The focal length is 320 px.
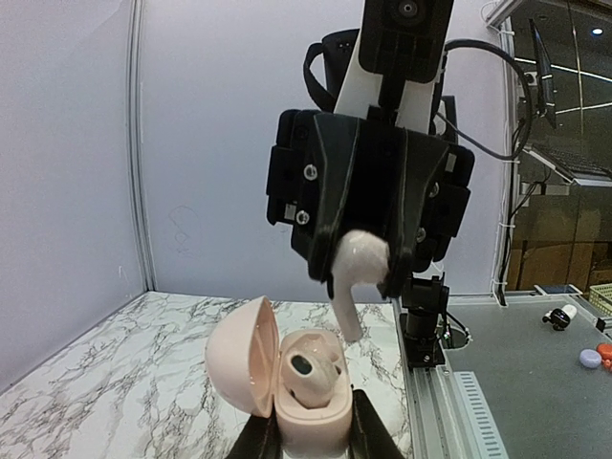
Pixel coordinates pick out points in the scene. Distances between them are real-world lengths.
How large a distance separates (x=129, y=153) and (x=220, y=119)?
12.13 inches

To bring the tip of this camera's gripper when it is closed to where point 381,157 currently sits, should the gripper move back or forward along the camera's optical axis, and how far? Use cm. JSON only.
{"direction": "forward", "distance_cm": 4.8}

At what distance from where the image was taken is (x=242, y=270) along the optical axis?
0.876 metres

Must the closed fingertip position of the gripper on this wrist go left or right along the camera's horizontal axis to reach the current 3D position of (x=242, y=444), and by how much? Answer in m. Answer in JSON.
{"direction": "left", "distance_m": 0.017}

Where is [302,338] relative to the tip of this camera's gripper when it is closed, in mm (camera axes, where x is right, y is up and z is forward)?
(-4, 22, 1)

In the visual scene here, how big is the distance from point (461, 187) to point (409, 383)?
427mm

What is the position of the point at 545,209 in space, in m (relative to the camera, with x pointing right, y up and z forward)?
(1.940, 0.214, 2.197)

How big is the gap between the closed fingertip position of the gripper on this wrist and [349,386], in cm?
2.0

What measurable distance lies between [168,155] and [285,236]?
0.409 meters

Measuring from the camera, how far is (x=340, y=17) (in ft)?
2.215

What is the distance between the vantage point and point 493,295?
29.92 inches

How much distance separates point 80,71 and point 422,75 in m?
0.858

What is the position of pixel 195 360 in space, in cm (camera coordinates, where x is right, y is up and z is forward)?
(-22.0, -23.7, 55.2)

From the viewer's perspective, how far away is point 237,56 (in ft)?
2.432

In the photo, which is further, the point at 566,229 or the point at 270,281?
the point at 566,229

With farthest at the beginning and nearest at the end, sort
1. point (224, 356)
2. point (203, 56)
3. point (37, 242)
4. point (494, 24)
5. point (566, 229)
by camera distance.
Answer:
point (566, 229) > point (203, 56) > point (494, 24) > point (37, 242) > point (224, 356)

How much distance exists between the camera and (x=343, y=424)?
0.072 meters

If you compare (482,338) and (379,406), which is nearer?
(379,406)

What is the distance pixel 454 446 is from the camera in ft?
1.095

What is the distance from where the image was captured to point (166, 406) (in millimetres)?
421

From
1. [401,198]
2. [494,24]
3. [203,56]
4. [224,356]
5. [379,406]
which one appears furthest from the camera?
[203,56]

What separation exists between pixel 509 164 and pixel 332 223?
777 millimetres

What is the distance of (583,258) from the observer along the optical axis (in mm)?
2210

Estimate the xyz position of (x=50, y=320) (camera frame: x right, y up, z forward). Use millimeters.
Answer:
(-588, -191, 543)

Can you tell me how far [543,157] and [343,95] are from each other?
0.677 meters

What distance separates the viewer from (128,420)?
14.94 inches

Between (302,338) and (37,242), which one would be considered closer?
(302,338)
